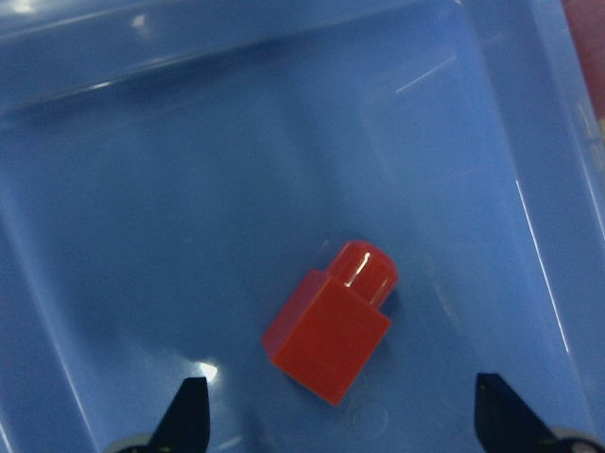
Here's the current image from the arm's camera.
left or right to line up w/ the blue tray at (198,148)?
left

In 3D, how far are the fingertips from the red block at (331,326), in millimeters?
22

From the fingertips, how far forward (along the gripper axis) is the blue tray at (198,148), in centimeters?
2.7

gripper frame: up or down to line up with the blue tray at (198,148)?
up

